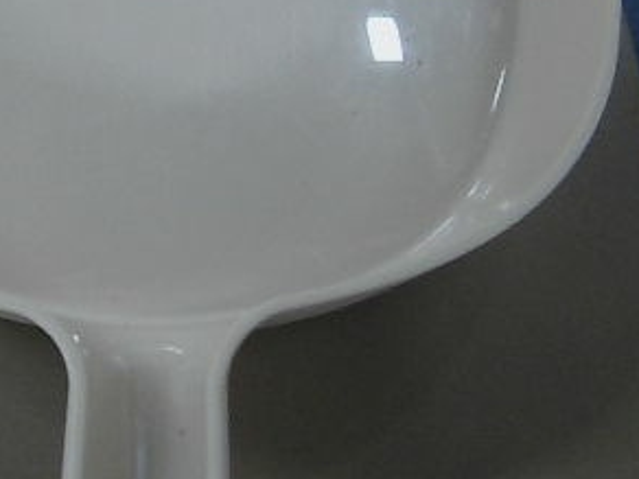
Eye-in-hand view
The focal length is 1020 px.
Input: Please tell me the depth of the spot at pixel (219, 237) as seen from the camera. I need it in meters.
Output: 0.257 m
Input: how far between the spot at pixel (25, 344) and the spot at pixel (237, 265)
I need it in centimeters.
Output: 5.8 cm
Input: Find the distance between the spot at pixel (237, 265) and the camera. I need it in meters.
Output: 0.254 m
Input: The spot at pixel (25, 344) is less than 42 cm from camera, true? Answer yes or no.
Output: yes
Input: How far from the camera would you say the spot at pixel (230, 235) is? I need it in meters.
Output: 0.257 m
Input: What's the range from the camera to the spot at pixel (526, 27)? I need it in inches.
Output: 10.8 in
